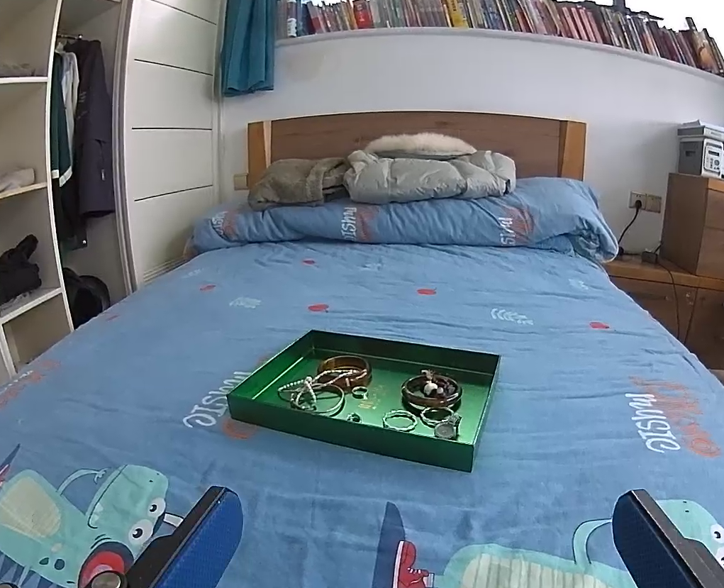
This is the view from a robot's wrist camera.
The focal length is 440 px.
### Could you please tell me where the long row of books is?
On the shelf above the headboard

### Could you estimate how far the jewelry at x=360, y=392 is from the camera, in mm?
Around 559 mm

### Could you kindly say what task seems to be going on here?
Possibly picking up or sorting jewelry

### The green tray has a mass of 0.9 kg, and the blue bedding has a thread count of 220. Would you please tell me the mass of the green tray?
0.9 kg

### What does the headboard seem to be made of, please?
Wood

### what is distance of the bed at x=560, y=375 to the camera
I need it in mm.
Around 585 mm

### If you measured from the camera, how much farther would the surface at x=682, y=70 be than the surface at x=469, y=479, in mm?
Around 1113 mm

